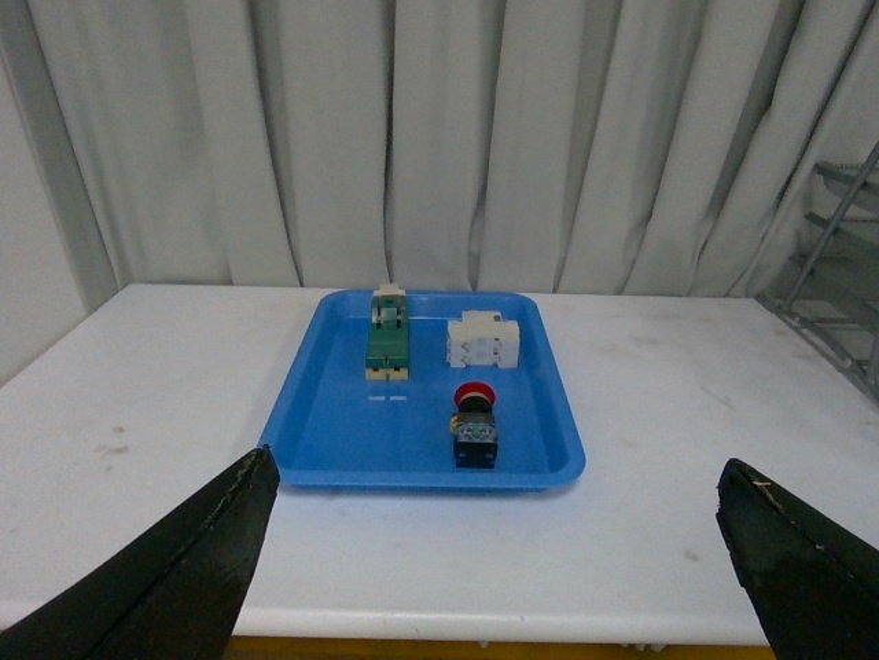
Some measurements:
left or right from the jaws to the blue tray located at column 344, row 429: Left.
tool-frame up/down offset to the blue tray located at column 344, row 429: 0.253 m down.
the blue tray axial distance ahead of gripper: 0.316 m.
